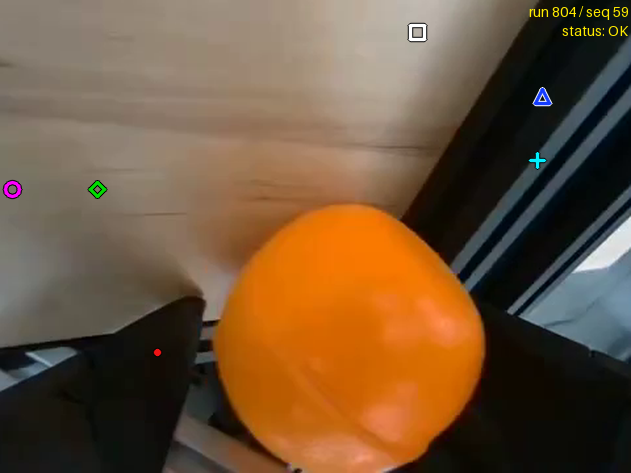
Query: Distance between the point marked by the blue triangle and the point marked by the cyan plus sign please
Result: 1.5 centimeters
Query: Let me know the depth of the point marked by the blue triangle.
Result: 10.3 centimeters
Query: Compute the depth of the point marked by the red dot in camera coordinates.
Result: 8.1 centimeters
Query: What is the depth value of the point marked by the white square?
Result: 9.3 centimeters
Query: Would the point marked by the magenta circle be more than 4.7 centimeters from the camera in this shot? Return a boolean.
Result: True
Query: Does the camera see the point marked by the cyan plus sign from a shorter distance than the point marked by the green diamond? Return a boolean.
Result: False
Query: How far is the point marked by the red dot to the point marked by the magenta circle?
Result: 4.1 centimeters
